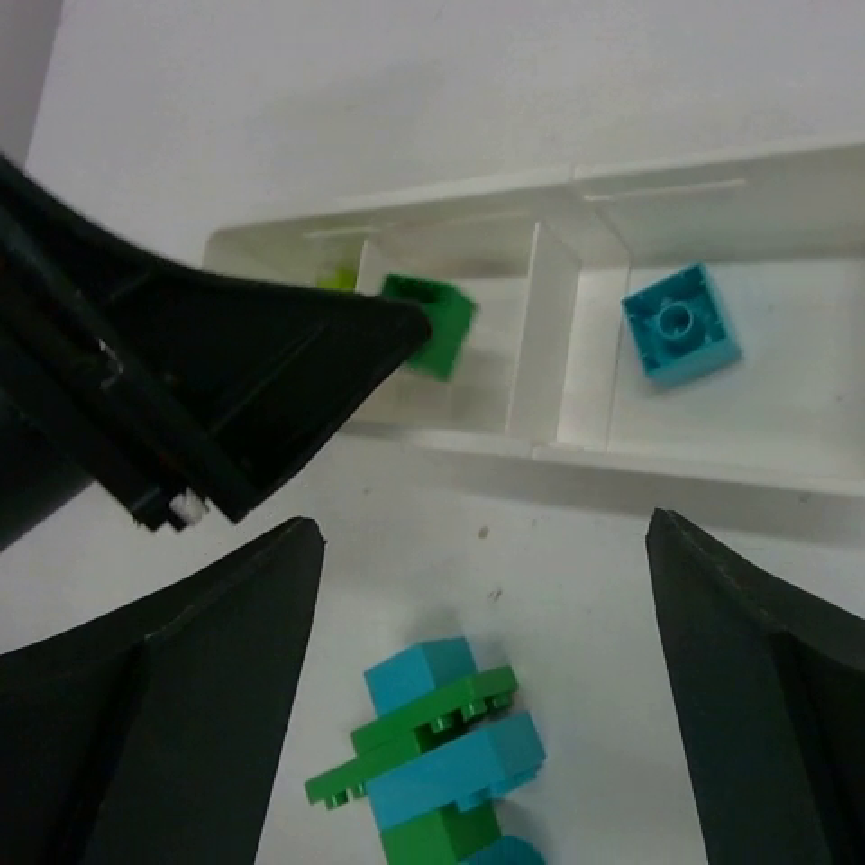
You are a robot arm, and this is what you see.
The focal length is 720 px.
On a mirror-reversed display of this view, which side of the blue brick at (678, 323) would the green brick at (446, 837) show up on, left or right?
Right

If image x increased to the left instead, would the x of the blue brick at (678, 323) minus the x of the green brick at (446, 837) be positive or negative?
Negative

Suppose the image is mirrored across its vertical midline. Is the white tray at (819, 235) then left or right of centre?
Left

